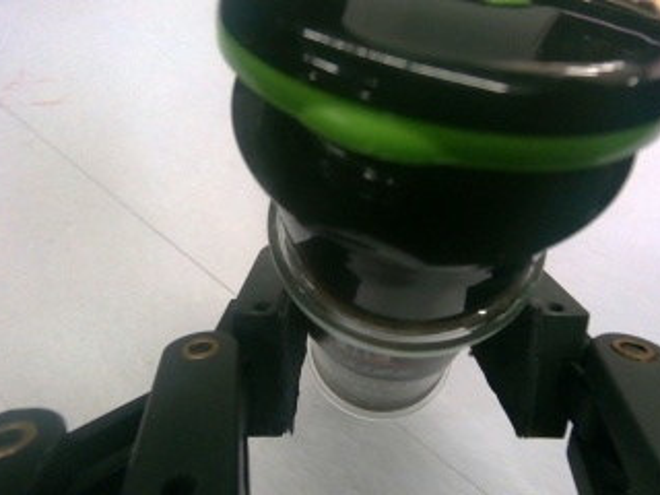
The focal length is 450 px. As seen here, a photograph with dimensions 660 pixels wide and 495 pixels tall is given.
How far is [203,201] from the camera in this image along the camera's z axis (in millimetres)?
231

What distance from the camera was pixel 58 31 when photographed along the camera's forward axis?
32.4 centimetres

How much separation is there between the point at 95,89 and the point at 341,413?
25.0 cm

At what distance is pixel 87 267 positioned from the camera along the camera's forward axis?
21.7cm

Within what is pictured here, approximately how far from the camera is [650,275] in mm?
185

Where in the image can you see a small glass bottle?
(397, 300)

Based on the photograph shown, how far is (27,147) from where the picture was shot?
10.37 inches

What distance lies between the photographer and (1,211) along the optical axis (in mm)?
240

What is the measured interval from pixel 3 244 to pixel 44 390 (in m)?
0.09

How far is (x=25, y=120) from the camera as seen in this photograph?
0.28 m

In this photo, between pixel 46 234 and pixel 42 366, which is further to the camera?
pixel 46 234

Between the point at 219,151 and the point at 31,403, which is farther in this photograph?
the point at 219,151

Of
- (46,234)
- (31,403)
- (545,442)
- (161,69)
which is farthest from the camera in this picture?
(161,69)

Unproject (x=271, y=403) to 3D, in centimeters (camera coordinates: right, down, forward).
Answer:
(-1.0, 2.6, 7.4)

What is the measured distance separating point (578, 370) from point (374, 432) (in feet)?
0.36

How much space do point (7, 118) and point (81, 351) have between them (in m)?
0.17

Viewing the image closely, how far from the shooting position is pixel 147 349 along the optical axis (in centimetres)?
19.2

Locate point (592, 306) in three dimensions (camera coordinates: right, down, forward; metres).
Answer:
(0.109, 0.024, 0.181)
